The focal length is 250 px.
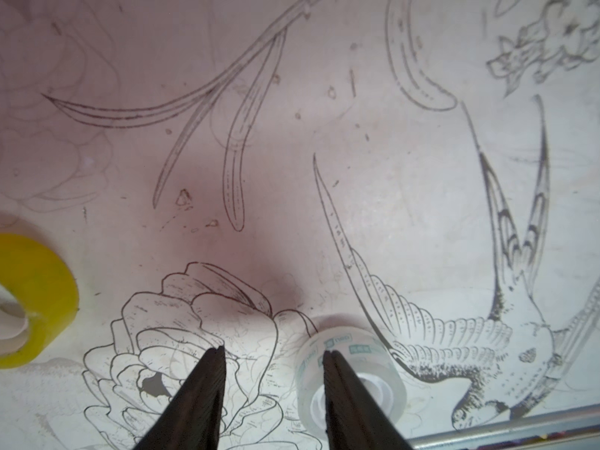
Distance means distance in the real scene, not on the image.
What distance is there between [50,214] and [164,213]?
0.044m

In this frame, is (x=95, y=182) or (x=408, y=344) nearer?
(x=95, y=182)

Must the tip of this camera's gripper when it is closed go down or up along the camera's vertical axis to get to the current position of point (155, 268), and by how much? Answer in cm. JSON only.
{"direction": "up", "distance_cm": 3.2}

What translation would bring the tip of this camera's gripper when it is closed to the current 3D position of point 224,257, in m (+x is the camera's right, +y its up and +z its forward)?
(-0.023, 0.036, 0.007)

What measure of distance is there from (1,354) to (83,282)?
1.43 inches

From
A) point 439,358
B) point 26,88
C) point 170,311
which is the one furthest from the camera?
point 439,358

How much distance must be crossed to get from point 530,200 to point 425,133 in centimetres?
5.2

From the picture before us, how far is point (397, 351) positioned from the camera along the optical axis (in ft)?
0.421

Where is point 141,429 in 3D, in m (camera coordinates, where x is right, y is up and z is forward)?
(-0.087, -0.104, 0.132)

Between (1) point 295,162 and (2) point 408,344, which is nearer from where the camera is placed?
(1) point 295,162

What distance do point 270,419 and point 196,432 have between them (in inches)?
3.71

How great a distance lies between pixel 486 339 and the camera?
0.130 metres

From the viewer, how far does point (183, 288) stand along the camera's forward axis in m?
0.106

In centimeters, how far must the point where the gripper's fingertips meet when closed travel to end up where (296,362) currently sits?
3.2

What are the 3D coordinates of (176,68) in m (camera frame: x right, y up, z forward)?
(-0.041, 0.048, 0.078)

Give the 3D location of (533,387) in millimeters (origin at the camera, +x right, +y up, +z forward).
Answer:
(121, -79, 145)

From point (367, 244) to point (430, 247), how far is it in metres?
0.026

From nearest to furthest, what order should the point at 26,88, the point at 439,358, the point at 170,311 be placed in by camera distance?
1. the point at 26,88
2. the point at 170,311
3. the point at 439,358

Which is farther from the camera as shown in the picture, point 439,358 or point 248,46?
point 439,358

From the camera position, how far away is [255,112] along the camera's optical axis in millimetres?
85

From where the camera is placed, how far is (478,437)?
6.08 inches

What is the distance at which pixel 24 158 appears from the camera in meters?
0.082

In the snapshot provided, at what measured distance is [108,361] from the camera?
0.377 feet

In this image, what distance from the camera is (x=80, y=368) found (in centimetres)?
11.5

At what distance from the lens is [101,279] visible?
3.96 inches

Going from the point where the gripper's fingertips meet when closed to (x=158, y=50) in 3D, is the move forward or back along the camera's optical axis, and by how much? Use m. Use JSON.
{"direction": "back", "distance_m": 0.019}
